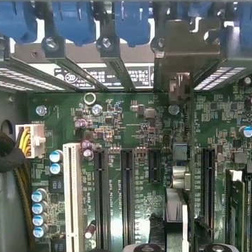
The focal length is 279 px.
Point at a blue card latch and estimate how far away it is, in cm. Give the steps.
Pixel: (130, 20)
Opposite edges: (114, 23), (149, 23)
Span in pixels = 149 − 114 = 35 px
Physical span ≈ 1.1 cm
Distance from the camera = focal length × physical span ÷ span in pixels = 279 × 1.1 ÷ 35 = 8.8 cm
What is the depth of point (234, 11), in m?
0.10
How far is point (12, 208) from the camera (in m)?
0.20
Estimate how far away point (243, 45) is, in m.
0.10
